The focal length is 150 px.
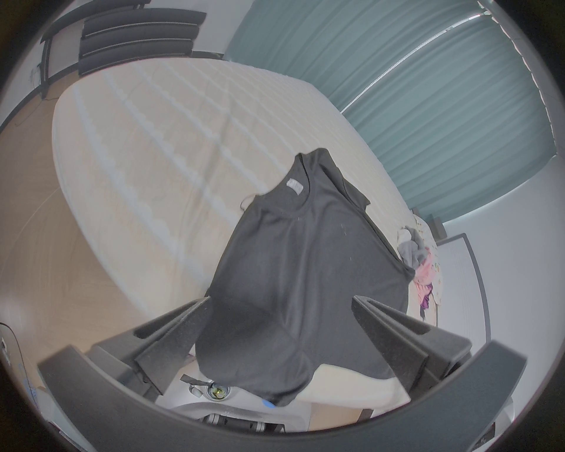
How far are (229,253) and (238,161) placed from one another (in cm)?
14.9

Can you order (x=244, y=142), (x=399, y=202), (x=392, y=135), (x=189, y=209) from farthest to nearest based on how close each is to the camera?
(x=392, y=135), (x=399, y=202), (x=244, y=142), (x=189, y=209)

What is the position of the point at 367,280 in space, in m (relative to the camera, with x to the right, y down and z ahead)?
(0.196, 0.127, 0.312)

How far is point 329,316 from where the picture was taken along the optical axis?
0.21m

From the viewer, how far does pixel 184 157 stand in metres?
0.18

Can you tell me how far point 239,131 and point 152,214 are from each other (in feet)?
0.71

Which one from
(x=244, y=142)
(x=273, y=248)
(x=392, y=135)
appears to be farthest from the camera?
(x=392, y=135)

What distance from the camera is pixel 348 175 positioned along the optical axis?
1.557 ft

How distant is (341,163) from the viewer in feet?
1.56

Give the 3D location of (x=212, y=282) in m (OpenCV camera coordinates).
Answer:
(-0.074, 0.061, 0.149)

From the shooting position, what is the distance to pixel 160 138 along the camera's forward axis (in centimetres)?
16.3

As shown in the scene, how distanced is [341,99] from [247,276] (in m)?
1.69

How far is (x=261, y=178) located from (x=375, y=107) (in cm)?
155.6

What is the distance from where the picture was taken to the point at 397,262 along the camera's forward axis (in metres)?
0.45

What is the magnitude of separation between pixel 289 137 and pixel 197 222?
1.016ft

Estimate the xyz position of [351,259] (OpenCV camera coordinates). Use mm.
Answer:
(146, 71, 302)

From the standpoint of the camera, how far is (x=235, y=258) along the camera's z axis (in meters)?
0.17

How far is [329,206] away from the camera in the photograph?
0.32 m

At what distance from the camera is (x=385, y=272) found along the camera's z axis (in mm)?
376

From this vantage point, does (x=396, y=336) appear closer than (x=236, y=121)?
Yes

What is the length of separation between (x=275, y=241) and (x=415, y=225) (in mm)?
1471

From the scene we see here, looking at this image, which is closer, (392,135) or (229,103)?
(229,103)

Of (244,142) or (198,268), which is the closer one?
(198,268)
